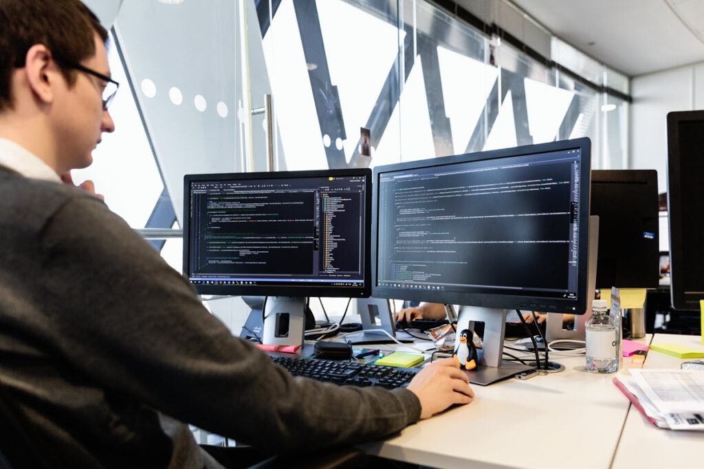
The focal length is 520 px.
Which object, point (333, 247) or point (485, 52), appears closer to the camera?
point (333, 247)

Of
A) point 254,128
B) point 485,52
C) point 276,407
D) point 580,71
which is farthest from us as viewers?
point 580,71

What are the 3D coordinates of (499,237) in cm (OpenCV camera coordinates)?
(34, 1, 122)

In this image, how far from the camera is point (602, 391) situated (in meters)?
1.11

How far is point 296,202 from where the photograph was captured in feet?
4.94

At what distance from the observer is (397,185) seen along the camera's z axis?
1438mm

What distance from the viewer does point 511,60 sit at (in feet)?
18.2

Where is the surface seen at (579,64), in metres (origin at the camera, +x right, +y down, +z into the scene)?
(3.10, -2.31, 7.13)

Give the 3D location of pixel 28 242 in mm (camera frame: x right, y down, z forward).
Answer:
(-352, 9, 570)

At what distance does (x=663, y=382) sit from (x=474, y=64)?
4.43 meters

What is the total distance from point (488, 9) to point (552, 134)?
220 centimetres

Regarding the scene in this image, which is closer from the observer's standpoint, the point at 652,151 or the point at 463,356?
the point at 463,356

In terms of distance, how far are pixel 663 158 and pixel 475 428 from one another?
28.3 feet

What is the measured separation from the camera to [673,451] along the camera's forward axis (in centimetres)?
80

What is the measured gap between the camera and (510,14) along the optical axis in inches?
213

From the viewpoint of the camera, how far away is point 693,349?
4.93 ft

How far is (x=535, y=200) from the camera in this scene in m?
1.16

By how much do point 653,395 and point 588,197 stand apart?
1.30ft

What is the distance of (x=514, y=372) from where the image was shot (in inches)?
47.8

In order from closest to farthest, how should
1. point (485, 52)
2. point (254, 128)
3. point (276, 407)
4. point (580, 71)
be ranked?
point (276, 407)
point (254, 128)
point (485, 52)
point (580, 71)

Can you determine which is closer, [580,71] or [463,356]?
[463,356]

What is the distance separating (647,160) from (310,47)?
7.02 metres

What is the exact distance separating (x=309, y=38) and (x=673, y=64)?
272 inches
